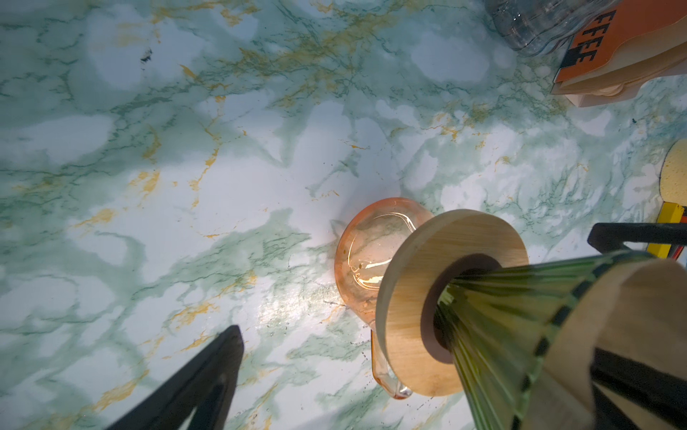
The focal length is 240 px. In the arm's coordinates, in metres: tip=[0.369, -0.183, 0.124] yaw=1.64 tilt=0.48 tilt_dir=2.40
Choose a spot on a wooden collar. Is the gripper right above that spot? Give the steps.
Wooden collar: at (409, 278)
Spot straight below the gripper: (307, 246)
Offset right in the picture ~ 0.032 m
Offset up in the picture ~ 0.012 m, ignoring height (the point only appears below the landing spot because of the viewpoint)
Picture right, in the arm's axes = (cos(yaw), sin(yaw)) = (cos(1.64), sin(1.64)) = (-0.069, 0.998)
Picture up, in the arm's axes = (-sin(yaw), cos(yaw)) = (-0.998, -0.069)
Move = offset right * picture right + offset up * picture up = 0.032 * (-0.069, 0.998) + 0.012 * (-0.998, -0.069) = (-0.014, 0.031) m
Goal = tip + move = (0.369, -0.183) + (-0.014, 0.031) = (0.355, -0.152) m
Distance to move = sqrt((-0.014)**2 + 0.031**2) = 0.034 m
Lined up (within 0.02 m)? 0.034 >= 0.02, so no
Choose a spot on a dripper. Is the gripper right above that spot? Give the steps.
Dripper: at (502, 316)
Spot straight below the gripper: (307, 246)
Offset right in the picture ~ 0.044 m
Offset up in the picture ~ 0.013 m, ignoring height (the point only appears below the landing spot because of the viewpoint)
Picture right, in the arm's axes = (cos(yaw), sin(yaw)) = (cos(1.64), sin(1.64)) = (-0.069, 0.998)
Picture up, in the arm's axes = (-sin(yaw), cos(yaw)) = (-0.998, -0.069)
Move = offset right * picture right + offset up * picture up = 0.044 * (-0.069, 0.998) + 0.013 * (-0.998, -0.069) = (-0.016, 0.043) m
Goal = tip + move = (0.369, -0.183) + (-0.016, 0.043) = (0.353, -0.140) m
Distance to move = sqrt((-0.016)**2 + 0.043**2) = 0.046 m
Lined up (within 0.02 m)? 0.046 >= 0.02, so no
